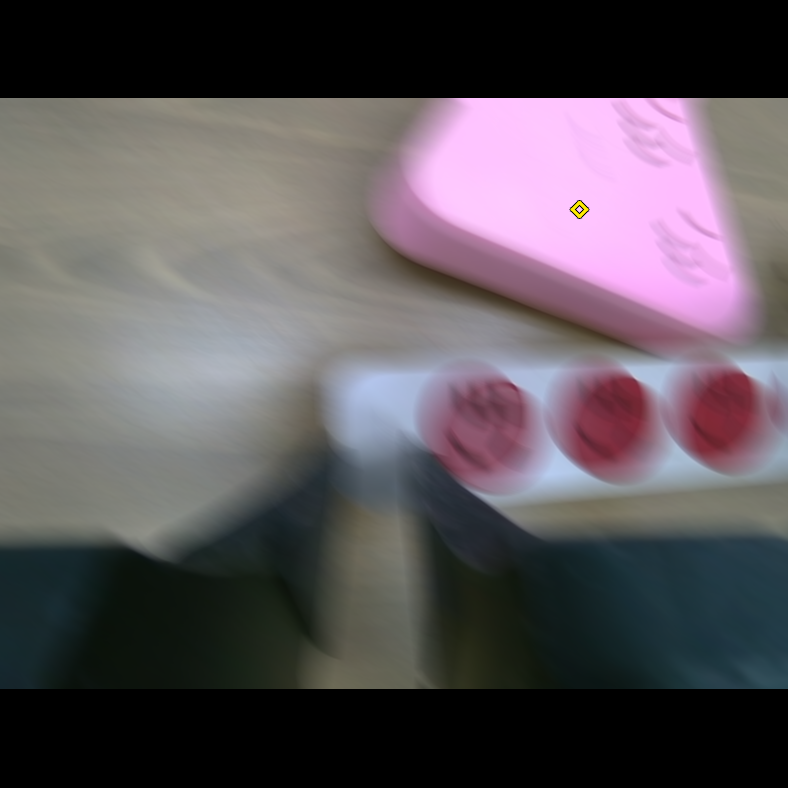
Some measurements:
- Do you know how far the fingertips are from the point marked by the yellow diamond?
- 98 mm
